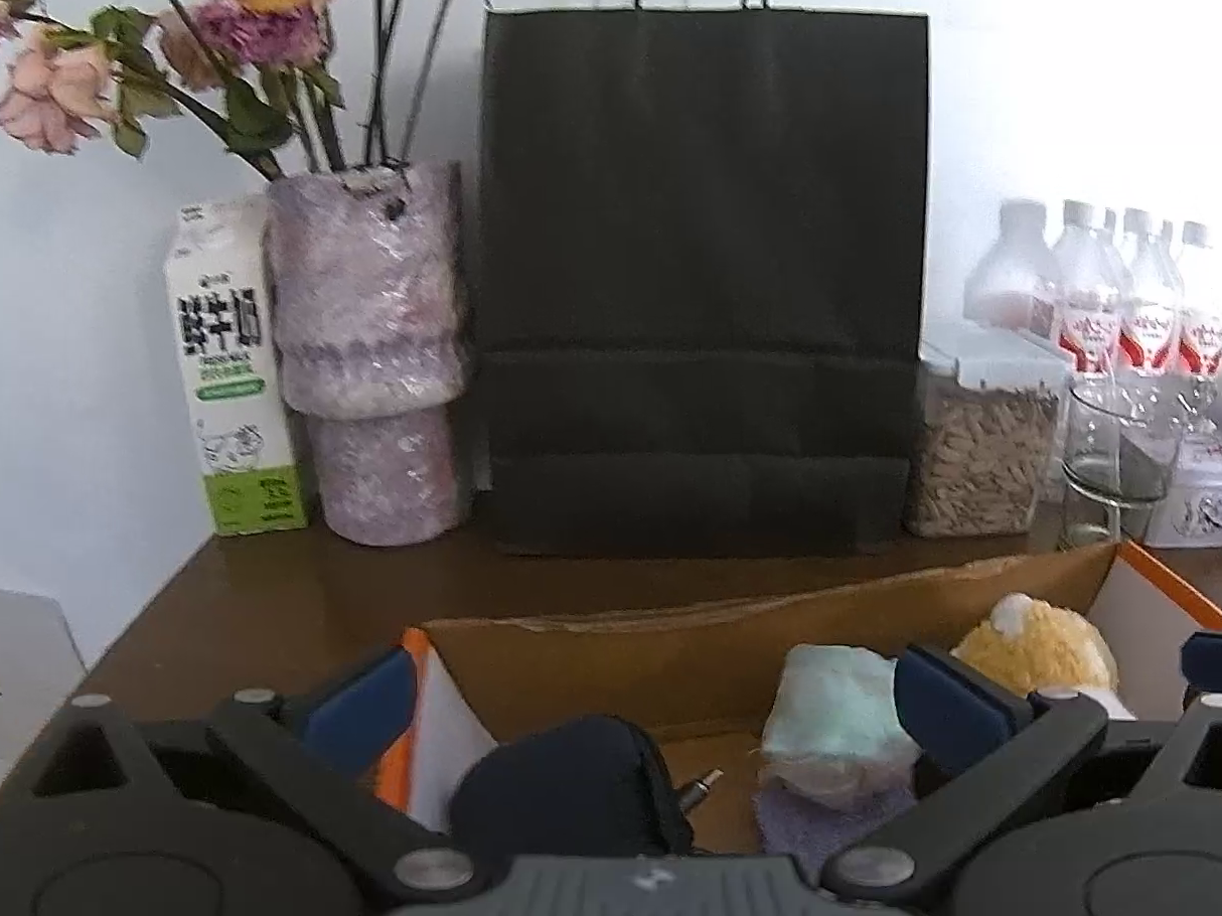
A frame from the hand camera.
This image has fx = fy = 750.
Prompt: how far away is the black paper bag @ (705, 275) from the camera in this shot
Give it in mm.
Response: 411 millimetres

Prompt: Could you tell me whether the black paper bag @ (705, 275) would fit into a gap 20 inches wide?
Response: Yes

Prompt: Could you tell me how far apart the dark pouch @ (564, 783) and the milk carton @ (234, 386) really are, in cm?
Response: 37.9 centimetres

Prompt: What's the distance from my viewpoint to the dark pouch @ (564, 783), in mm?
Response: 205 millimetres

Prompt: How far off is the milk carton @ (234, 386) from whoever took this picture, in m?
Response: 0.444 metres

